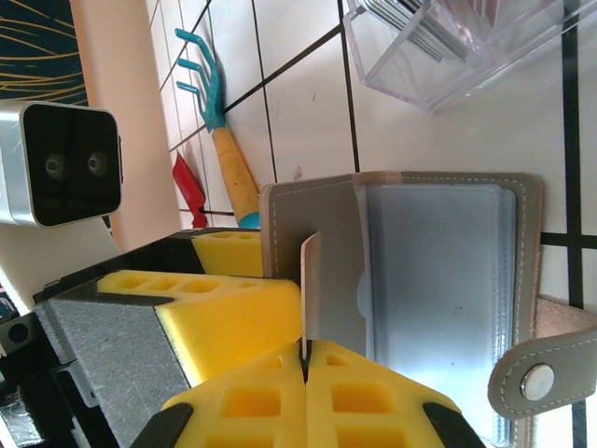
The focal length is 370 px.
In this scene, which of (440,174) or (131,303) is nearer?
(131,303)

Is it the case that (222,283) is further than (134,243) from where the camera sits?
No

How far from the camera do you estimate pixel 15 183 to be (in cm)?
12.4

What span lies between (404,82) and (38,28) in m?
0.692

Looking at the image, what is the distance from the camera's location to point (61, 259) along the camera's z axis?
14.5 cm

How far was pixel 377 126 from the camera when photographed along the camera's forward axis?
6.80 inches

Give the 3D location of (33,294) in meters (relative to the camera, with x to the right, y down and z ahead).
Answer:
(-0.097, 0.024, 0.133)

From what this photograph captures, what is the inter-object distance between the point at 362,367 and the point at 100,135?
0.446 ft

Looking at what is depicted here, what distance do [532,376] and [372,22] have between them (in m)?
0.150

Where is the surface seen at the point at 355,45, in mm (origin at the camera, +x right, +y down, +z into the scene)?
(27, -87, 175)

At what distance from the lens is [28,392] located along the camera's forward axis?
11.4 centimetres

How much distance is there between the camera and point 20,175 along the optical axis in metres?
0.123

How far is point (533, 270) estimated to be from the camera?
119 millimetres

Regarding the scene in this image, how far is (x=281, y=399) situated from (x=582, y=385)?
3.75 inches

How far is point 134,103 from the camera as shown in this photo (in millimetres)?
658

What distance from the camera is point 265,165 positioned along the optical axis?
0.291 metres

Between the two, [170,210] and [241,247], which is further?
[170,210]

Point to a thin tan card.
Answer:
(309,285)
